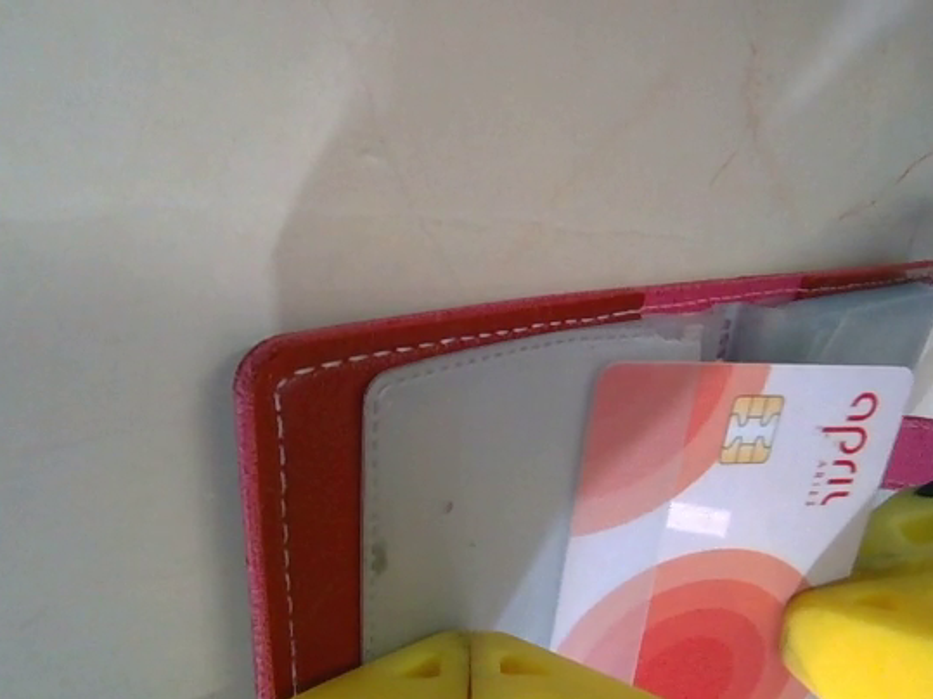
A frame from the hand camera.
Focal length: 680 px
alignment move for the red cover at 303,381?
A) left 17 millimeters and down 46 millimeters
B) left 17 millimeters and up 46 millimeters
B
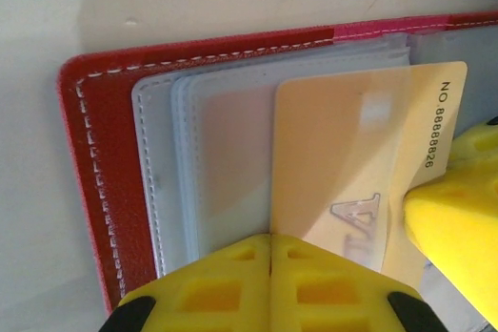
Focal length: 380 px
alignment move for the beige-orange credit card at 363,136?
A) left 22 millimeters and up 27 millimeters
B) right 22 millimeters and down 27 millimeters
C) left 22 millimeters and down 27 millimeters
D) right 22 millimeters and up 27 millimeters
D
